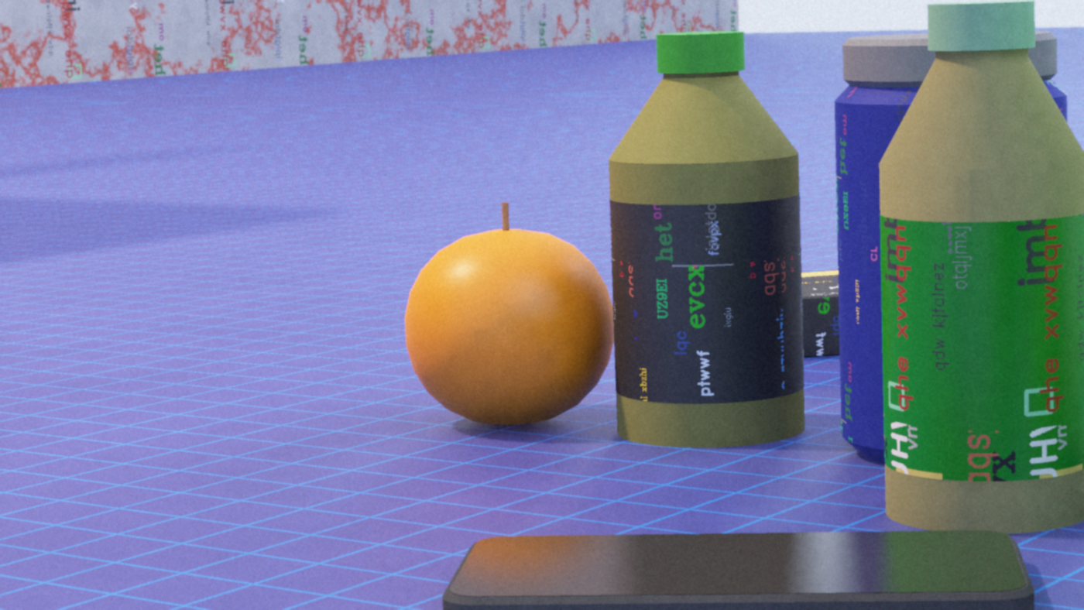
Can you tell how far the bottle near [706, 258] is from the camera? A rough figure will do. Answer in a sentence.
The bottle near [706, 258] lies at roughly 835mm from the camera.
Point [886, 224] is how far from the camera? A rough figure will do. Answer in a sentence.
From where the picture was taken, point [886, 224] is about 713mm away.
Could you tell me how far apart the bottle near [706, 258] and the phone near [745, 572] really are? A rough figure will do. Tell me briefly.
Straight-line distance, the bottle near [706, 258] to the phone near [745, 572]: 218mm.
